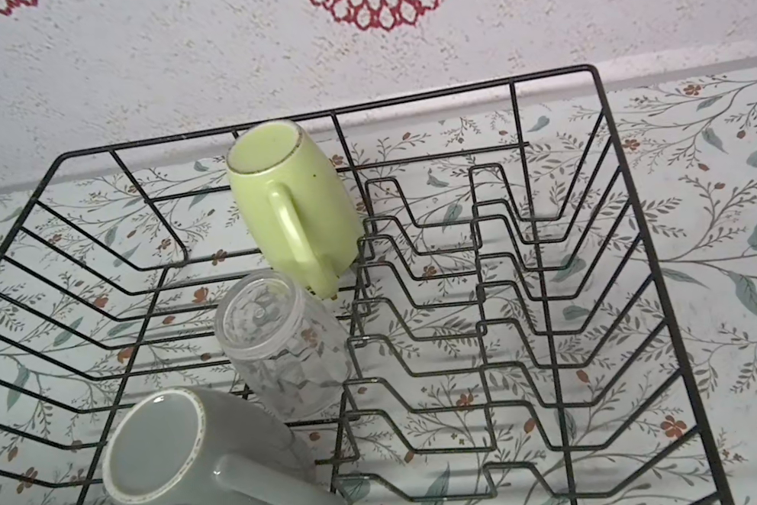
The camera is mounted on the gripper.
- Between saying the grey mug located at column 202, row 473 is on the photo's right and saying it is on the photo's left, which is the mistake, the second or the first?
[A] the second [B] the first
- B
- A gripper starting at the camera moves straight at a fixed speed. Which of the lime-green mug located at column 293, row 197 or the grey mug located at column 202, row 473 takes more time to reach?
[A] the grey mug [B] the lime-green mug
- B
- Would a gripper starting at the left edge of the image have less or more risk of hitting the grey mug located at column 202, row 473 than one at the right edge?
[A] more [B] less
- A
